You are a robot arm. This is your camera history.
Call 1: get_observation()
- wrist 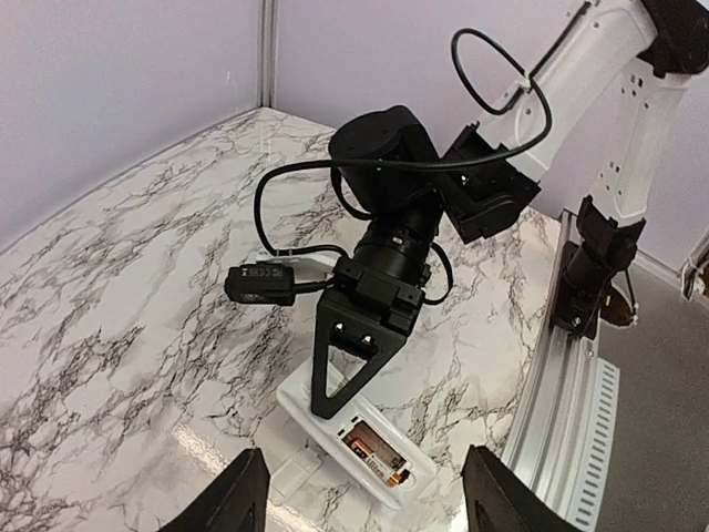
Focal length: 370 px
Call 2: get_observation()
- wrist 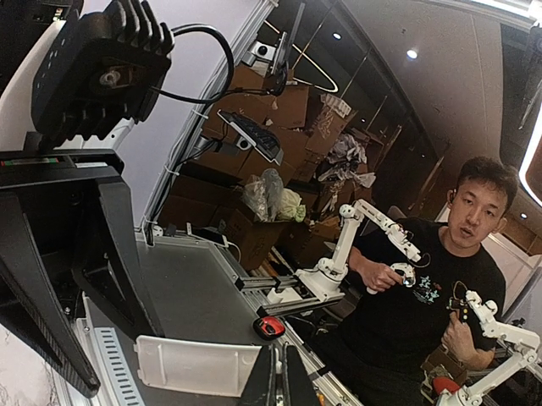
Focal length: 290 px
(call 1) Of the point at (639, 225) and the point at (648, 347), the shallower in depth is the point at (639, 225).
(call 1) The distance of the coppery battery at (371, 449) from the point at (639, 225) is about 39 centimetres.
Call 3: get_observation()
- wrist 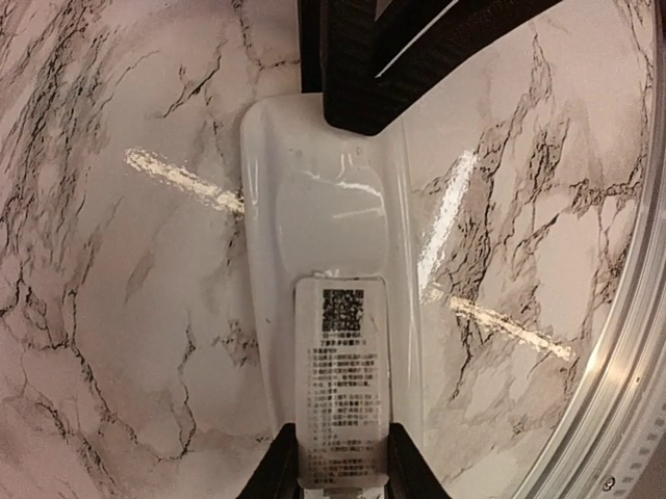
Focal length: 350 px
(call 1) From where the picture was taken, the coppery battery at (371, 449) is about 25 centimetres away.
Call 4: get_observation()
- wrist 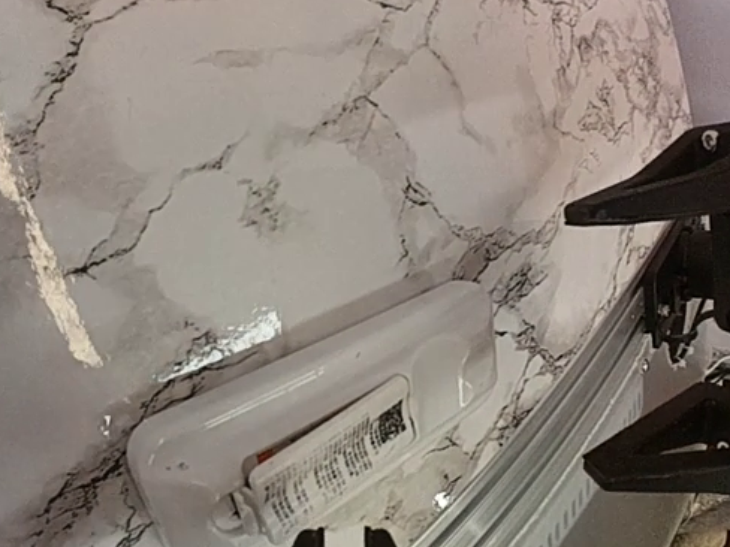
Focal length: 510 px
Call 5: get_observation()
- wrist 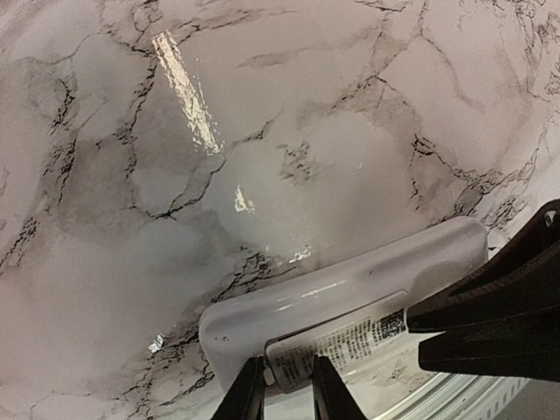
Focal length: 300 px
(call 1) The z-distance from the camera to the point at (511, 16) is 49 centimetres.
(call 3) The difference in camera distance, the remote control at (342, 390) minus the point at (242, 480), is -3 centimetres.
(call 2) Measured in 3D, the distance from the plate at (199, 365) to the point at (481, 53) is 282 centimetres.
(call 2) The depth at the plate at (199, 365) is 10 centimetres.
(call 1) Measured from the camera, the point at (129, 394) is 31 centimetres away.
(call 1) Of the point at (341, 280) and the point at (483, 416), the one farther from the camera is the point at (483, 416).
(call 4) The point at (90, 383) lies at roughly 11 centimetres from the camera.
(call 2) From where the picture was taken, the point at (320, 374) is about 60 centimetres away.
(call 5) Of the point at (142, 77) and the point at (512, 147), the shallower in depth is the point at (142, 77).
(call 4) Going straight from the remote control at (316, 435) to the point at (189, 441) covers 3 centimetres.
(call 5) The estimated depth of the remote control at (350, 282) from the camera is 10 centimetres.
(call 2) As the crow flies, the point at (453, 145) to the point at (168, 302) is 453 centimetres.
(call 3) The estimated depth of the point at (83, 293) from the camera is 10 centimetres.
